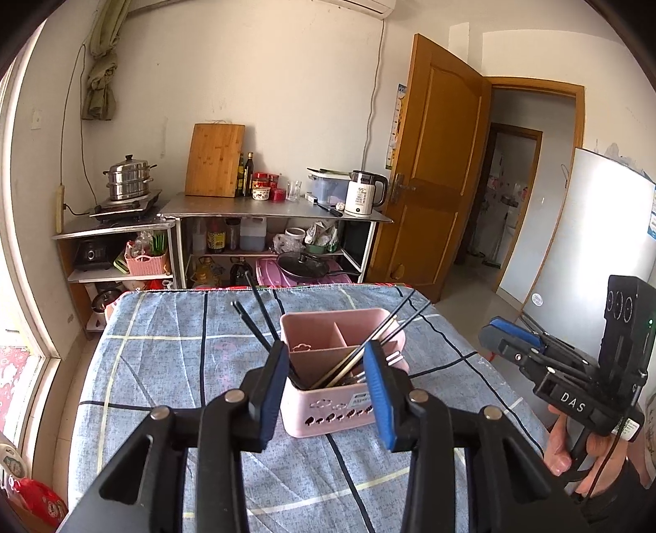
What's the 3D distance the point at (529, 240) to the point at (236, 124)?
[1] 19.5 feet
[2] 9.5 feet
2
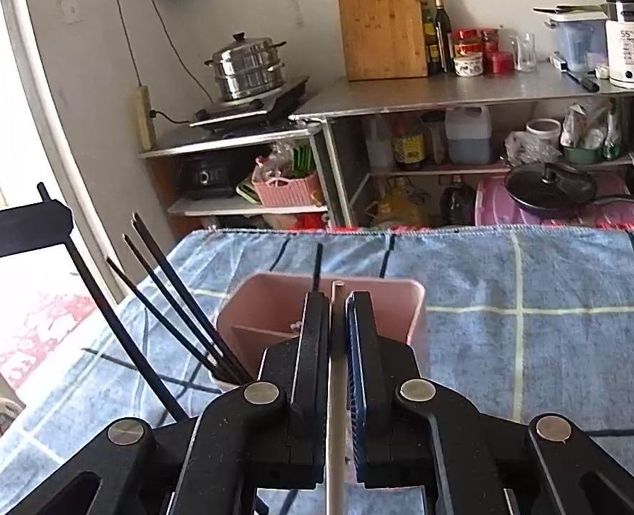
What's the 3D distance the point at (477, 192) to the point at (623, 232)?
[1] 6.3 feet
[2] 3.3 feet
[3] 1.7 feet
[4] 0.9 feet
2
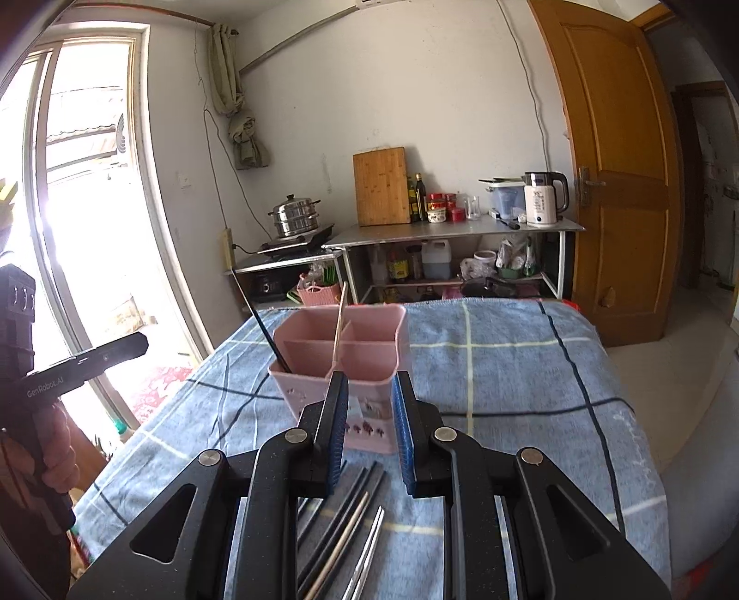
What's the 3D distance the point at (416, 96) to the point at (203, 300)?
[1] 5.4 feet
[2] 19.4 feet
[3] 10.2 feet
[4] 36.8 feet
1
